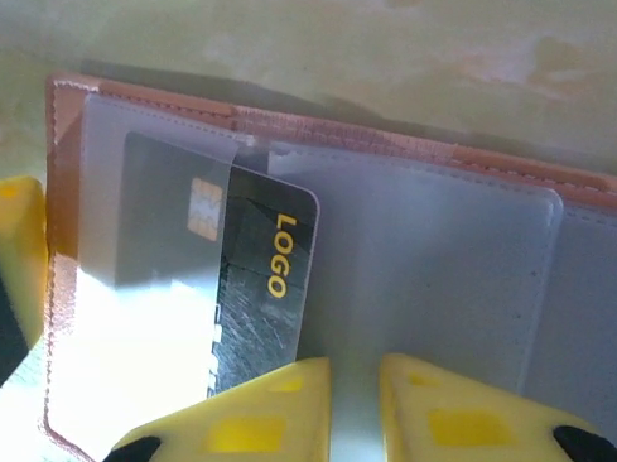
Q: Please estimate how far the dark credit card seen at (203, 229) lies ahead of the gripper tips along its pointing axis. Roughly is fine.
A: Approximately 1 inch.
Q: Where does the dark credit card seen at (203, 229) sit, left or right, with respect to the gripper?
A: Left.
